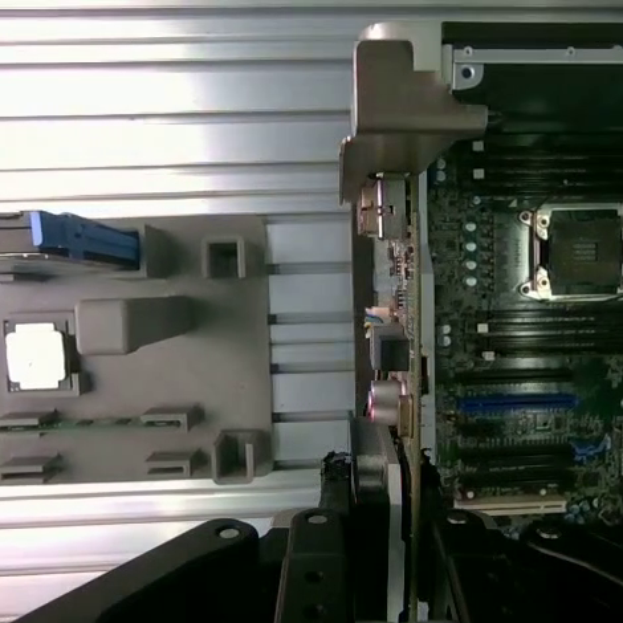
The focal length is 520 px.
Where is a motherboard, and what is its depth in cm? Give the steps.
Pixel: (595, 300)
Edges: (591, 135), (591, 521)
Size in the image = 521 - 135 = 386 px
True size ≈ 30.5 cm
Distance from the camera = focal length * true size / size in the image = 520 * 30.5 / 386 = 41.1 cm
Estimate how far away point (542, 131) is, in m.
0.39
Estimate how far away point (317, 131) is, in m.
0.41
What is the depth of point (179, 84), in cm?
40.4
